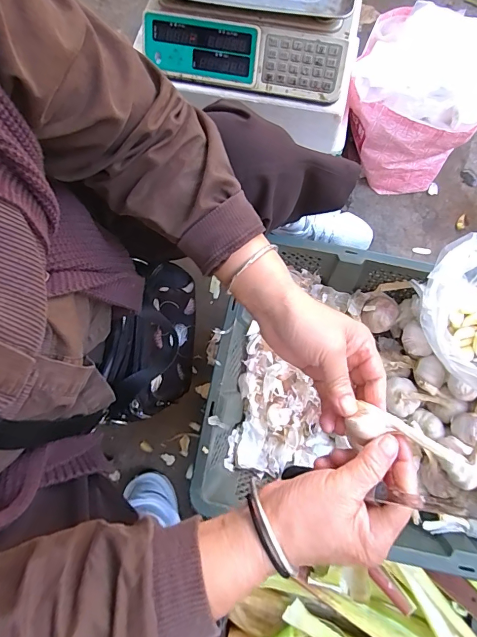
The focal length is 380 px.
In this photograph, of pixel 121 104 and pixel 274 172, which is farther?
pixel 274 172

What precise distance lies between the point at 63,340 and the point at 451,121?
0.696m

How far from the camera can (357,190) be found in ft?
2.680

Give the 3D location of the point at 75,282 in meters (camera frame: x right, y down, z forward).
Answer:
(-0.127, -0.037, 0.327)

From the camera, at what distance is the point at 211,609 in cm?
28.5

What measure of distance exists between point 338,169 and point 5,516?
46.4 cm

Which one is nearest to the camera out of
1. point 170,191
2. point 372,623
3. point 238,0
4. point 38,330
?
point 38,330

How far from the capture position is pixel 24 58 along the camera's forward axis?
195 mm

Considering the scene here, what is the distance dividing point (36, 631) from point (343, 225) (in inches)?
26.93

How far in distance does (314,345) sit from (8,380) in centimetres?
20.2

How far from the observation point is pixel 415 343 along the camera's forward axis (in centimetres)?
54.8

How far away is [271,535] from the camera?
0.285 metres

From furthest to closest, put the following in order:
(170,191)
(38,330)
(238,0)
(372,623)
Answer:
(372,623), (238,0), (170,191), (38,330)

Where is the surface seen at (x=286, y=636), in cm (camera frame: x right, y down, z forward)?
(7.4, 40.1, 61.4)

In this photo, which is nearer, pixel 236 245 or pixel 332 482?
pixel 332 482

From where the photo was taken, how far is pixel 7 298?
0.743ft

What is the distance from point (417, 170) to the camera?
0.733 metres

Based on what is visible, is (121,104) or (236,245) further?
(236,245)

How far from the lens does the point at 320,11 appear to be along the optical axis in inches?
18.42

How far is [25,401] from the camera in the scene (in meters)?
0.324

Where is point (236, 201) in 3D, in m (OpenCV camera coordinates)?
(0.001, -0.109, 0.328)

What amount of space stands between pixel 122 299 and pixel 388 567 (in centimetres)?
49.0

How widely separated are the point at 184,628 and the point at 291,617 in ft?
1.292
